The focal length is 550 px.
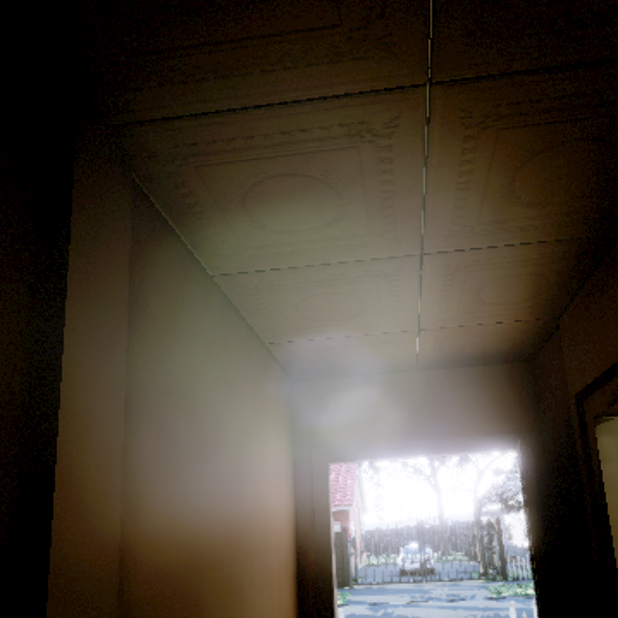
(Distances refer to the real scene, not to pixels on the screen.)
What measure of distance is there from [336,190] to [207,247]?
2.18ft

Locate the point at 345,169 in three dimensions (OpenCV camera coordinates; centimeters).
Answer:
(13, -47, 201)

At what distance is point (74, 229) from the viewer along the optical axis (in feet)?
5.00

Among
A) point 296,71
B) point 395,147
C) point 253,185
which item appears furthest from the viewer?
point 253,185

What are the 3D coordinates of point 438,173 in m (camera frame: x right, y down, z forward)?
(0.46, -0.47, 2.03)

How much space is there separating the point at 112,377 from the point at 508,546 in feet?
110

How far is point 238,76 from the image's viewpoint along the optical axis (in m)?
1.64

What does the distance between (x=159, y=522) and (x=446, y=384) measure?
287cm

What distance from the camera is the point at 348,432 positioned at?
13.8 feet

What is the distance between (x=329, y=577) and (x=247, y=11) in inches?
140

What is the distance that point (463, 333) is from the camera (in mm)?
3561

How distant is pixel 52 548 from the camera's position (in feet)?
3.95

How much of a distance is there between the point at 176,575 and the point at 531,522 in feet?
6.69

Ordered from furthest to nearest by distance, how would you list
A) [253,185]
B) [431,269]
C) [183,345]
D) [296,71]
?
1. [431,269]
2. [183,345]
3. [253,185]
4. [296,71]

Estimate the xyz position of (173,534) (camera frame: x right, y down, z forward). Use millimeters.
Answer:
(-490, 812, 1913)

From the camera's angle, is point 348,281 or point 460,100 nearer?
point 460,100

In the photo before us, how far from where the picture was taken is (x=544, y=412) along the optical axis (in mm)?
3873

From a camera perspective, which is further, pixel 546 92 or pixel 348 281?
pixel 348 281

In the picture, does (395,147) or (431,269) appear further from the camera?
(431,269)

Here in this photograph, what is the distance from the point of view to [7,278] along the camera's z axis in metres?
1.31

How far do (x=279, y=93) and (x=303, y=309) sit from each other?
1.55 m

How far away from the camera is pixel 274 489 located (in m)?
3.44

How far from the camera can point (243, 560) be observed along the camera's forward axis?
2.64 metres
